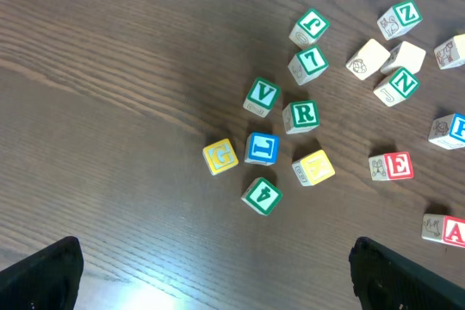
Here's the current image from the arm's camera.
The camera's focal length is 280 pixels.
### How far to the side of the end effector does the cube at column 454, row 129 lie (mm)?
Right by 276 mm

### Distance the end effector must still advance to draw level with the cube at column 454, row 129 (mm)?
228 mm

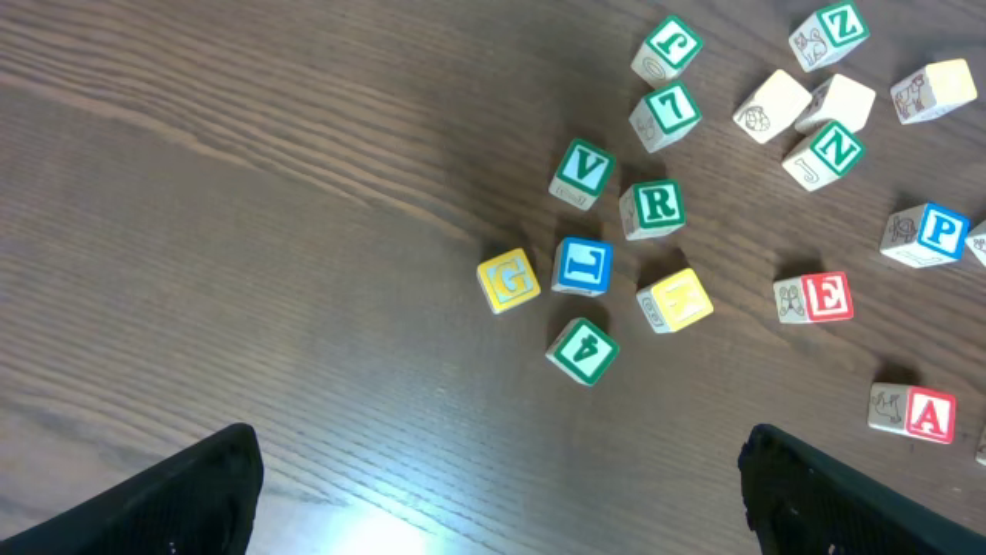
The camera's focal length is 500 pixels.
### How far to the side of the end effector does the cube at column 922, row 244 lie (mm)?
Right by 273 mm

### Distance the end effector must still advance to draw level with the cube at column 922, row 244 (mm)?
224 mm

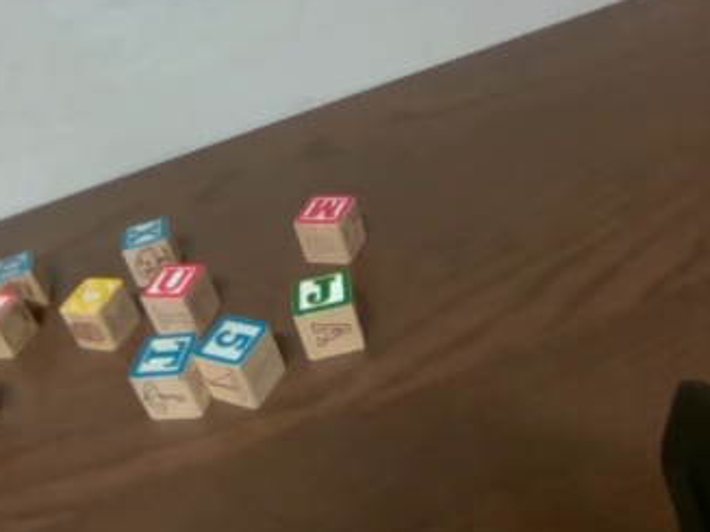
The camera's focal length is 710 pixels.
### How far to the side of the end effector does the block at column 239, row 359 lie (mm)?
Left by 26 mm

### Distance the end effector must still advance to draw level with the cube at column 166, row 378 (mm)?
198 mm

